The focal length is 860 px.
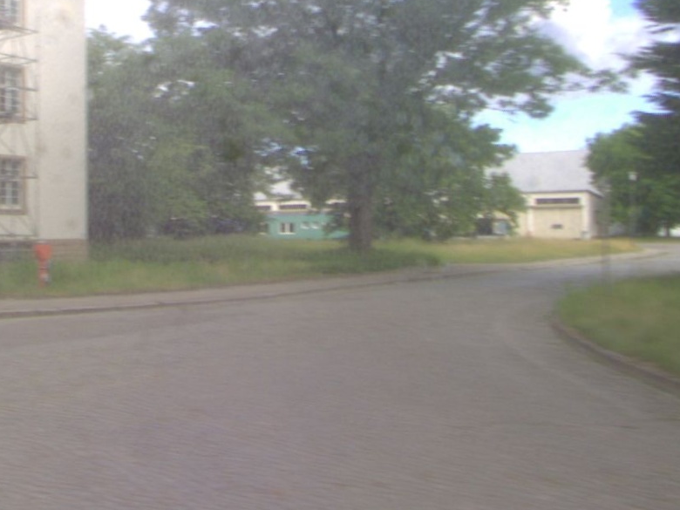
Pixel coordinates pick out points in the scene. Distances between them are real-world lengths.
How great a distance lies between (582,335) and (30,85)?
2604cm

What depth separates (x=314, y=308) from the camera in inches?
660

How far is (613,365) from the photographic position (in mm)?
11416

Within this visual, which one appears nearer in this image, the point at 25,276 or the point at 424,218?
the point at 25,276

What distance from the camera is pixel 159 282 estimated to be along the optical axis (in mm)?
21057

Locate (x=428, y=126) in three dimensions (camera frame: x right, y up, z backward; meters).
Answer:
(3.59, 5.26, -37.93)

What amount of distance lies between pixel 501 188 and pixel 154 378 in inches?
2173

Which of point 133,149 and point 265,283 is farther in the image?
point 133,149

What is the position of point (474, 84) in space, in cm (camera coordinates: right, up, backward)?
(476, 604, -3291)

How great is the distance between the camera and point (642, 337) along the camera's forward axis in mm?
12407

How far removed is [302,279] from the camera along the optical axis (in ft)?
84.2

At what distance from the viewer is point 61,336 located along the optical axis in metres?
11.4

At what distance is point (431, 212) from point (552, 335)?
4780cm

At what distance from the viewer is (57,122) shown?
3394 centimetres

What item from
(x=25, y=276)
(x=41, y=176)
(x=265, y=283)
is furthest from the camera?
(x=41, y=176)

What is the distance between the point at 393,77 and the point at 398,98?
3538 millimetres

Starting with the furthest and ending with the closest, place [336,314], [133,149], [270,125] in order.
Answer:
[133,149]
[270,125]
[336,314]

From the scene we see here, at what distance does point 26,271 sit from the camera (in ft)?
63.3

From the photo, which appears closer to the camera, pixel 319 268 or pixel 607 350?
pixel 607 350

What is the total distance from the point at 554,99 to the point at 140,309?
19325mm

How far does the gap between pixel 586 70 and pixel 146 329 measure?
2251cm

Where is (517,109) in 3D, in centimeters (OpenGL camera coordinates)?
(708, 583, -3756)

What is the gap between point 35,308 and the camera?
1653 centimetres
